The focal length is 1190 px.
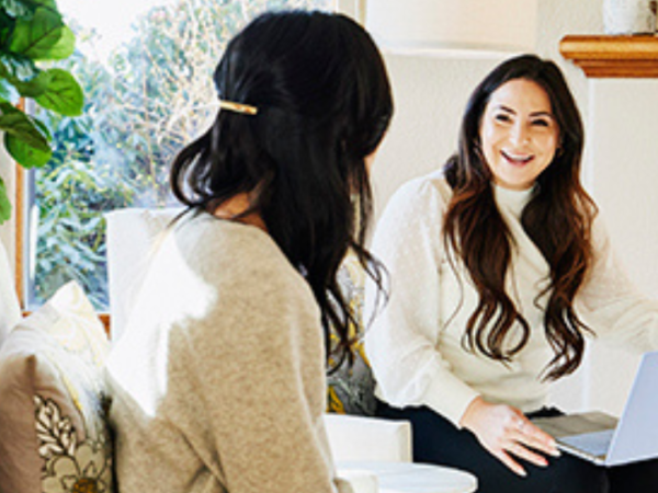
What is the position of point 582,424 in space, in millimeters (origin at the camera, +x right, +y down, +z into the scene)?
(443, 311, 2073)

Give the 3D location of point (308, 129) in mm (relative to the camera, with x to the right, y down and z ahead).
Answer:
(-22, -129, 1315)

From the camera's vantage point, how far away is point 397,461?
205 centimetres

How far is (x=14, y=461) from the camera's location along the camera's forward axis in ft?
3.97

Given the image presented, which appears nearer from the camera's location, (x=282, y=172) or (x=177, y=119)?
(x=282, y=172)

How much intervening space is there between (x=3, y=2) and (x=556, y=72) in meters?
1.43

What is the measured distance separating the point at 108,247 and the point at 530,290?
2.92 feet

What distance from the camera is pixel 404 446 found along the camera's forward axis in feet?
6.80

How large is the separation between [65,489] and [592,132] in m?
2.15

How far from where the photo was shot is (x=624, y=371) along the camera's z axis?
3.11m

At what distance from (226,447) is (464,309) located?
3.48ft

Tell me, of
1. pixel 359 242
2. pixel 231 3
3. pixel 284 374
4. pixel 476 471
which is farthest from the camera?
pixel 231 3

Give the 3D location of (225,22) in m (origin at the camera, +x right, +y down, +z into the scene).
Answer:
(-0.30, -0.64, 3.41)

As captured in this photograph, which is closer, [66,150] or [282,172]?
[282,172]

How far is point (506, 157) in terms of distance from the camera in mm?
2276

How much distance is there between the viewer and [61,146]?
347 cm

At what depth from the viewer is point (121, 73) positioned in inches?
135

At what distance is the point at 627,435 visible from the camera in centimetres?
189

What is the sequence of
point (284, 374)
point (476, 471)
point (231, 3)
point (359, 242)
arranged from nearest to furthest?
point (284, 374) < point (359, 242) < point (476, 471) < point (231, 3)

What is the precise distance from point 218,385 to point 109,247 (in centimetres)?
139

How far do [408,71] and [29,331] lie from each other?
1.98 metres

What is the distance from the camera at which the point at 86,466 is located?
4.04 feet
